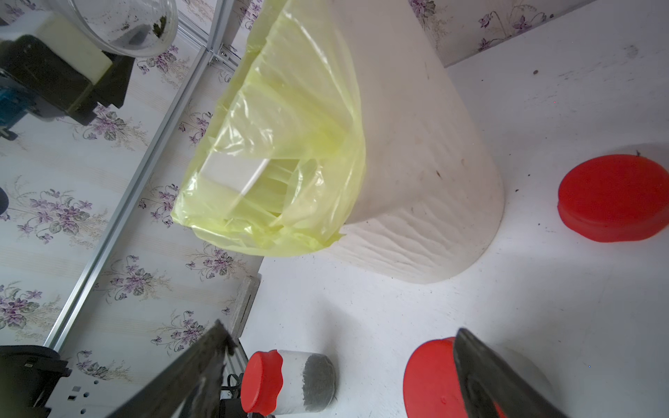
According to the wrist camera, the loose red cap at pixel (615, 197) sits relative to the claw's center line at 0.7 cm up.
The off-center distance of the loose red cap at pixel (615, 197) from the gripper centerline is 23.3 cm to the right.
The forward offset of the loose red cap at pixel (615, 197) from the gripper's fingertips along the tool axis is 12.0 cm.
